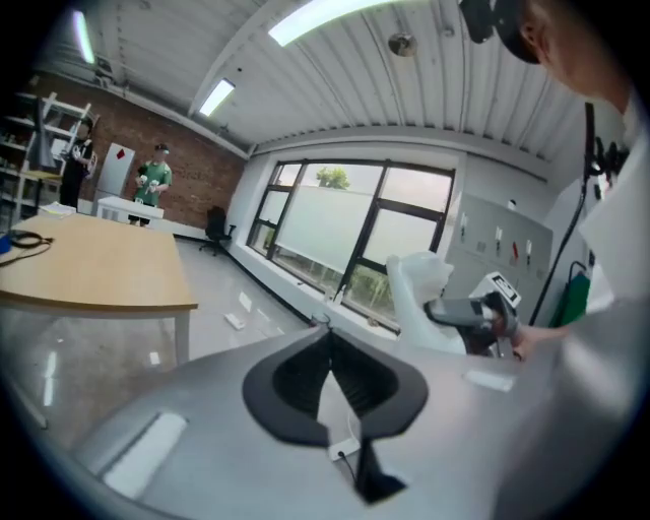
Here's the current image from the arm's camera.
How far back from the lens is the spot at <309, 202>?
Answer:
2.23 m
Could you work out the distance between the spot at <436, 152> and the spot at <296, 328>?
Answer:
2.25 m
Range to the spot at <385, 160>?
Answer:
1.63 m
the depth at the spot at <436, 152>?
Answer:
1.14 m
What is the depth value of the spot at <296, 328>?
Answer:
1.48 m
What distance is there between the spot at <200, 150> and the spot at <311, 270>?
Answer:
3.15 m
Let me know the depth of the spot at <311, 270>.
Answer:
2.07 m
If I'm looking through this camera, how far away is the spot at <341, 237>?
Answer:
1.89 m
